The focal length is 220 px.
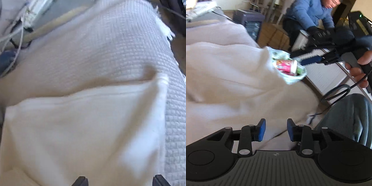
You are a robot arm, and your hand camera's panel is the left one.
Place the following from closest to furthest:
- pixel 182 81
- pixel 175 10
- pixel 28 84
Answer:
pixel 182 81, pixel 28 84, pixel 175 10

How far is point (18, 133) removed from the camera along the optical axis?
390mm

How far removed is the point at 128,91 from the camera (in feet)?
1.032

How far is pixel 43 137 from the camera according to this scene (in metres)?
0.345

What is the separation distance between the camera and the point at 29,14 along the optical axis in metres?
0.618

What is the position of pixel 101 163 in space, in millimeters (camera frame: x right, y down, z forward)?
(10, 88, 267)

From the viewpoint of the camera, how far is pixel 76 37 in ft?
1.566

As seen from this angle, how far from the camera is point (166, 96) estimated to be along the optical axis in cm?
30.9

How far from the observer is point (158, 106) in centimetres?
27.0

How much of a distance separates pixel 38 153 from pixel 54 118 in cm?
6.2

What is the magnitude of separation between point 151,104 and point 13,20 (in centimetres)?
98.0

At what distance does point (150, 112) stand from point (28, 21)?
1.663 feet

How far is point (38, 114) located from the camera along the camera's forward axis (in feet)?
1.246

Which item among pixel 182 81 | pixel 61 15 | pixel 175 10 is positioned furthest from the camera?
pixel 175 10

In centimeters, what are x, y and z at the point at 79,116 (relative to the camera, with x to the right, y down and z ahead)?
(-2.1, 3.5, 33.0)

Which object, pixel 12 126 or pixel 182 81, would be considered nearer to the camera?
pixel 182 81

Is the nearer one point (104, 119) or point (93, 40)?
point (104, 119)

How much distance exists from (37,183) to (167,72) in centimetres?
27.0

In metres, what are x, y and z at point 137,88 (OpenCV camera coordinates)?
(0.064, -0.007, 0.311)

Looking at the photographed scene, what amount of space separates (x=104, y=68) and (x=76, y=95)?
66 millimetres

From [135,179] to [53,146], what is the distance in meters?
0.146

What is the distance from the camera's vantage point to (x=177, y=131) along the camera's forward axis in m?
0.271
